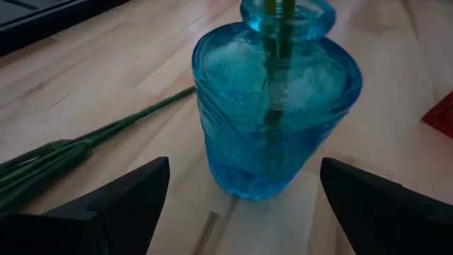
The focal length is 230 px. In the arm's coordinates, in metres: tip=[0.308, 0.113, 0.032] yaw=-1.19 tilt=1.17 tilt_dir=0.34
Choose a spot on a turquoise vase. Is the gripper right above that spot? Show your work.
Turquoise vase: at (275, 106)
Where the gripper would land: (249, 169)
Error right in the picture ~ 0.003 m
Error up in the picture ~ -0.003 m
Picture right, in the arm's axes = (cos(yaw), sin(yaw)) = (cos(-1.19), sin(-1.19)) = (0.372, -0.928)
Picture up, in the arm's axes = (-sin(yaw), cos(yaw)) = (0.928, 0.372)
Move = error right * picture right + error up * picture up = 0.003 * (0.372, -0.928) + (-0.003) * (0.928, 0.372) = (-0.002, -0.004) m
Goal = tip + move = (0.308, 0.113) + (-0.002, -0.004) = (0.306, 0.109) m
Distance to move = sqrt((-0.002)**2 + (-0.004)**2) = 0.004 m
Lined up (within 0.02 m)? 0.004 < 0.02, so yes
